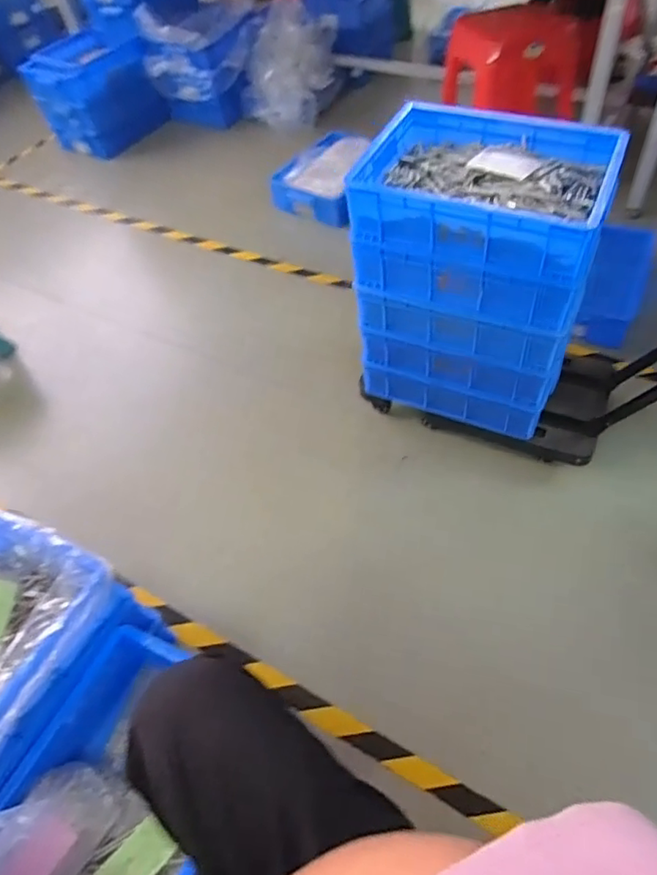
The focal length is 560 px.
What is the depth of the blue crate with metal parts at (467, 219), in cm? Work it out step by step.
Opposite edges: (355, 166), (611, 209)
Actual size ≈ 43.1 cm
Apparent size = √((611 - 355)² + (209 - 166)²) = 260 px
Depth = focal length × actual size / apparent size = 560 × 43.1 / 260 = 92.8 cm
